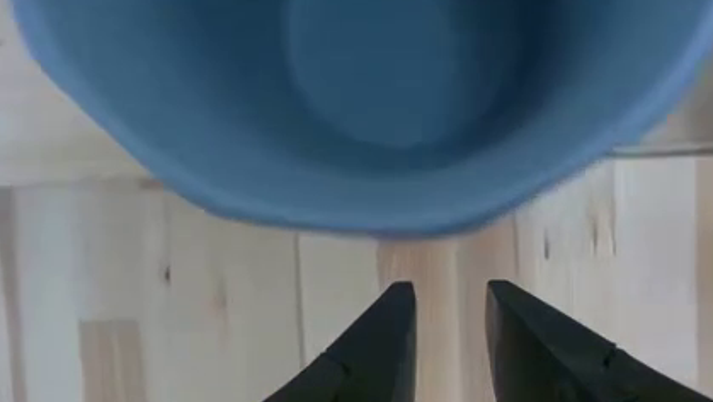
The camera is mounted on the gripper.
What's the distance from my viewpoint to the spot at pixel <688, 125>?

148 millimeters

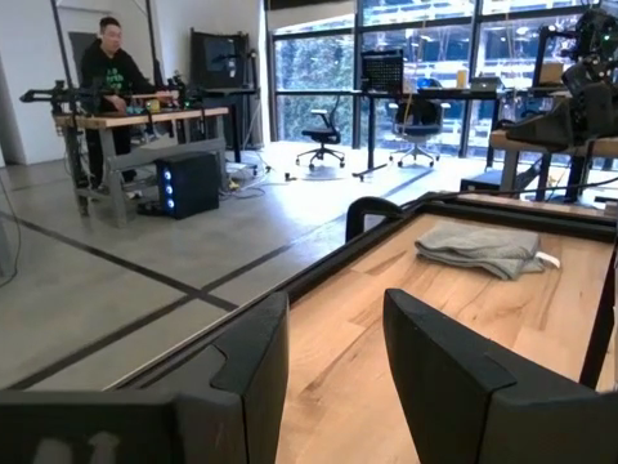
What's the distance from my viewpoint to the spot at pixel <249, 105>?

4733 millimeters

